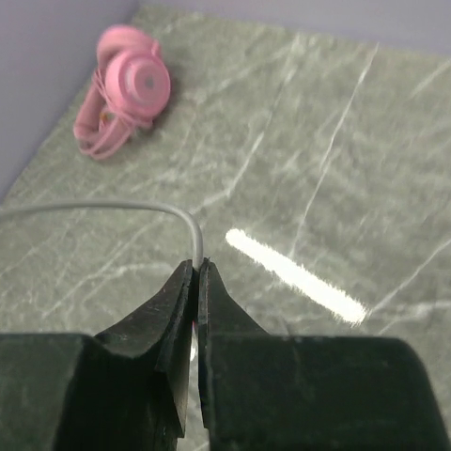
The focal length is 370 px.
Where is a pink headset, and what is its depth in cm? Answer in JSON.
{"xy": [130, 89], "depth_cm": 55.7}
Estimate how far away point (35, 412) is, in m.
0.030
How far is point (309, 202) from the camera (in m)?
0.441
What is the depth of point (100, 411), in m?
0.039
